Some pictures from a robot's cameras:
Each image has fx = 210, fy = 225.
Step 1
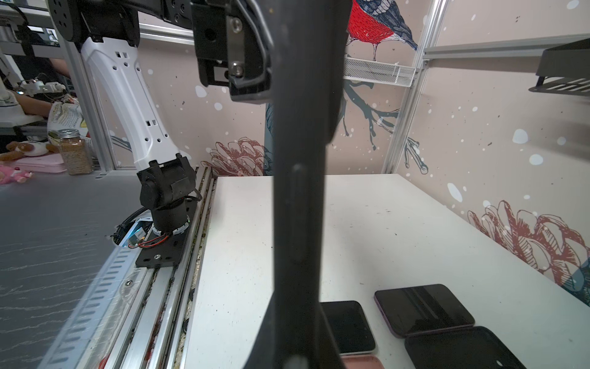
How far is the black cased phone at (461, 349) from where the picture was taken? 6.0 centimetres.
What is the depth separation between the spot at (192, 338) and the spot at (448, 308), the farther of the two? 6.5 centimetres.
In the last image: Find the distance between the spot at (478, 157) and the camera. 59.0 centimetres.
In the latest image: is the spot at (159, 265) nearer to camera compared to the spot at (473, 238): Yes.
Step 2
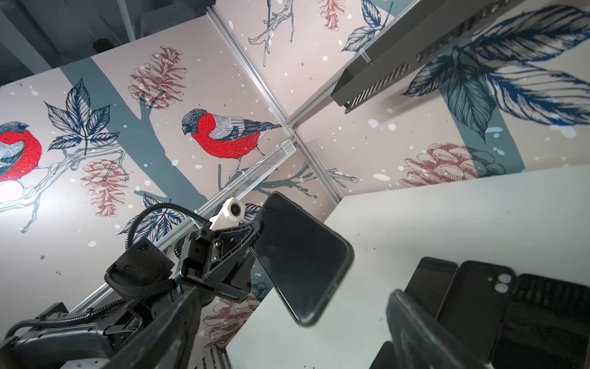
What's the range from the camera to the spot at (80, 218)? 59.3 centimetres.
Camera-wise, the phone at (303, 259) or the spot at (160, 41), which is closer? The phone at (303, 259).
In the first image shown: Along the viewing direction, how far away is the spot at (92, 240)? 40.3 centimetres.
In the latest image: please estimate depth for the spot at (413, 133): 61.2 centimetres.
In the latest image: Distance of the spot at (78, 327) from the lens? 31.1 centimetres.
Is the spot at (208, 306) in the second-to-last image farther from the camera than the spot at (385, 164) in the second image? No.
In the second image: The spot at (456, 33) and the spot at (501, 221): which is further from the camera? The spot at (501, 221).
